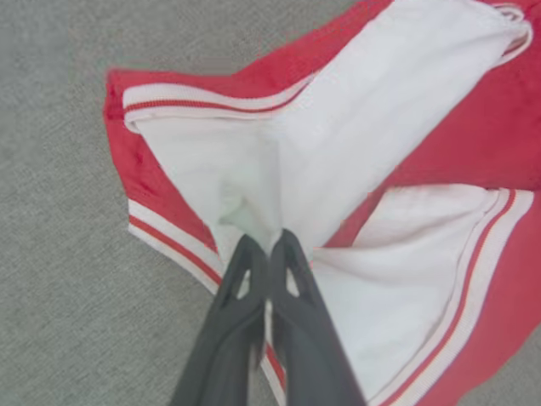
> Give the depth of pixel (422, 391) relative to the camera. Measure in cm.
19.5 cm
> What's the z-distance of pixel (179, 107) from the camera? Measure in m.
0.200 m
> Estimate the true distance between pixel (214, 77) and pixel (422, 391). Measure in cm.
18.7 cm
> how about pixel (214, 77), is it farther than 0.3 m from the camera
no
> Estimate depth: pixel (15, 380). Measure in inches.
7.5 in
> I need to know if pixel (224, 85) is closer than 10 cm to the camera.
no
